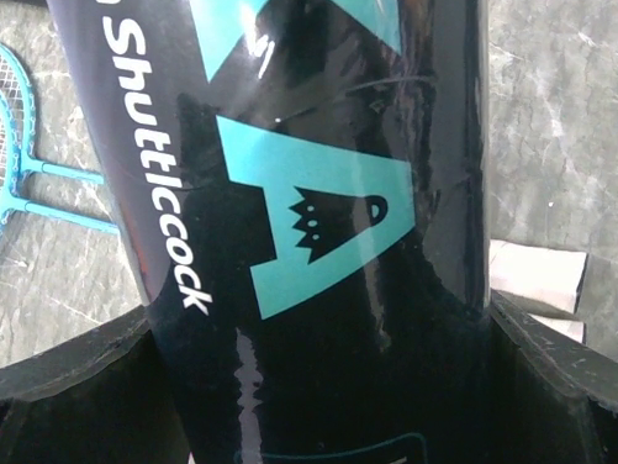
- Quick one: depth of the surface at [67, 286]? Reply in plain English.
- I'd estimate 41.9 centimeters.
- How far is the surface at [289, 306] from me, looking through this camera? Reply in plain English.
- It's about 7.6 centimeters away.
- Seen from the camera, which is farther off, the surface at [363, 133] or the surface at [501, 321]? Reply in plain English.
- That's the surface at [501, 321].
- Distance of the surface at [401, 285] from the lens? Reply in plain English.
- Somewhere near 7.7 centimeters.
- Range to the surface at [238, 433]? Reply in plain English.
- 8.9 centimeters, roughly.
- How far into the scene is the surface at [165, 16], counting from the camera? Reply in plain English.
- It's roughly 6.2 centimeters from the lens.
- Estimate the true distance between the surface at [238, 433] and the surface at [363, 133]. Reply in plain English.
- 5.4 centimeters or so.
